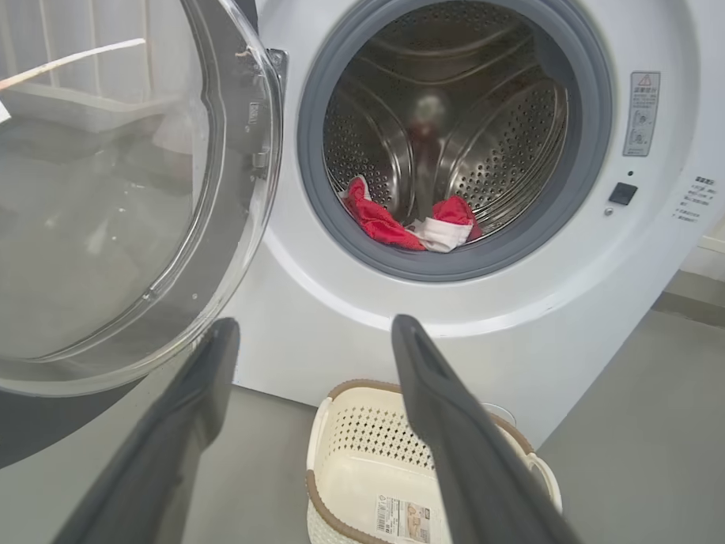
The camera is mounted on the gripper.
How far off is point <101, 428> from whoever took this picture?
55.0 centimetres

Need depth of point <658, 374> from the camera.
101.6 centimetres

Would you say point <300, 66> sits under 30 centimetres away from the camera? True or false?
false

What is the distance between point <368, 351> and point <439, 285>, measured point to point?
14.4 centimetres

Estimate depth: point <480, 239>.
53.1 centimetres

